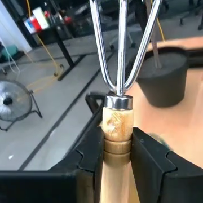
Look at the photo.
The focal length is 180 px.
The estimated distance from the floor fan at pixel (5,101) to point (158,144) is 2.27 m.
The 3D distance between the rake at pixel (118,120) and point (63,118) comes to 1.95 m.
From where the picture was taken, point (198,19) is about 2.59 m away.
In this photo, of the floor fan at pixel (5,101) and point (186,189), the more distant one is the floor fan at pixel (5,101).
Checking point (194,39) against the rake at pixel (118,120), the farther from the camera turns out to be point (194,39).
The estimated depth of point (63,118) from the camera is 1.99 m.
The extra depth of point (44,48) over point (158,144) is 4.41 m.
